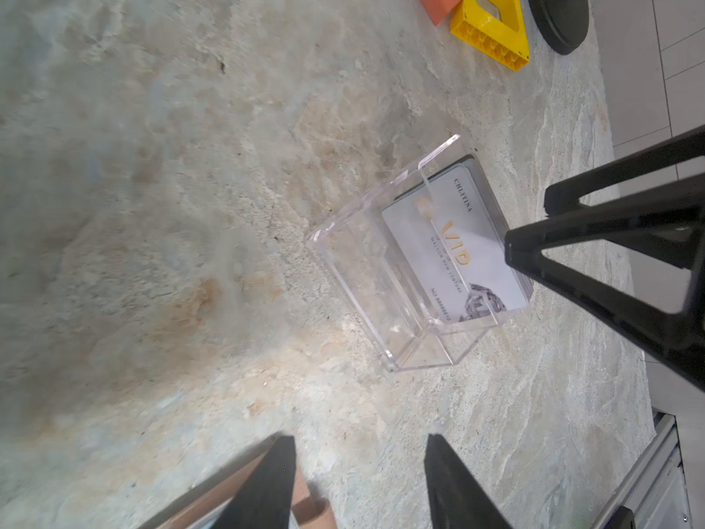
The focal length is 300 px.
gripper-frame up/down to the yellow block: Up: 14.6 centimetres.
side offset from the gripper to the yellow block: Right: 12.2 centimetres.
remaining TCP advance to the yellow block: 26.7 centimetres.
